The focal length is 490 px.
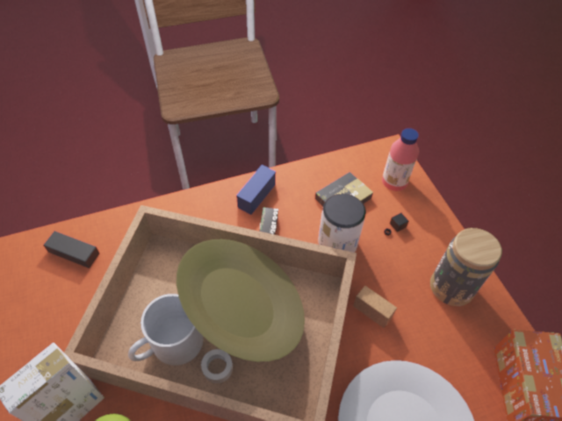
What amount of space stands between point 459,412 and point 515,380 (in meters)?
0.093

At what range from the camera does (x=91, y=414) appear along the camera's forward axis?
740 mm

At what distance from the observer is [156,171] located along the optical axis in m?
2.174

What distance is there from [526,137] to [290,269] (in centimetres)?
186.6

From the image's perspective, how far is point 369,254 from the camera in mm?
922

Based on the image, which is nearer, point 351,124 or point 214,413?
point 214,413

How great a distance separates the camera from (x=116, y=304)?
0.840 meters

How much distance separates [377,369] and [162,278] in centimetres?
40.2

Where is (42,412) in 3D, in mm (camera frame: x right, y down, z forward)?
(-324, 276, 640)

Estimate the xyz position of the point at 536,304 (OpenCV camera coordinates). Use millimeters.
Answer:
(919, 342, 1829)

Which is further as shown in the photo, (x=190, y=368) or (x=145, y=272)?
(x=145, y=272)

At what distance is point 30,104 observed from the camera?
242.7 cm

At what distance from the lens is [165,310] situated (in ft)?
2.624

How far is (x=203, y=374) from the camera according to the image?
2.558 feet

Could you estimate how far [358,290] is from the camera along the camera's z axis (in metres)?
0.878

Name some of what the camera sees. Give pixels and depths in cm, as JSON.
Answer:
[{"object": "plate", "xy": [240, 300], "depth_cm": 78.0}, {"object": "cube", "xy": [399, 222], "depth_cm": 93.8}, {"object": "can", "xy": [342, 222], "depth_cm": 83.0}, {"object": "block", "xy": [255, 189], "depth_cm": 95.5}]

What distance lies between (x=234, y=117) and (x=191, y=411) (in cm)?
181.6
